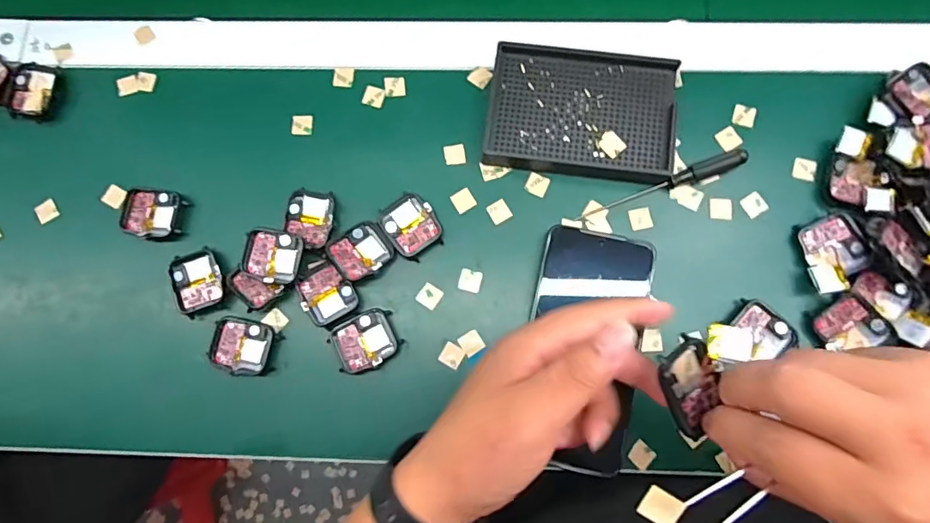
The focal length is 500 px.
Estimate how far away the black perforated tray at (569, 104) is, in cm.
37.9
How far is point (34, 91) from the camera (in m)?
0.40
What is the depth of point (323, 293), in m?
0.36
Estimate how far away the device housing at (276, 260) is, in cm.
36.5
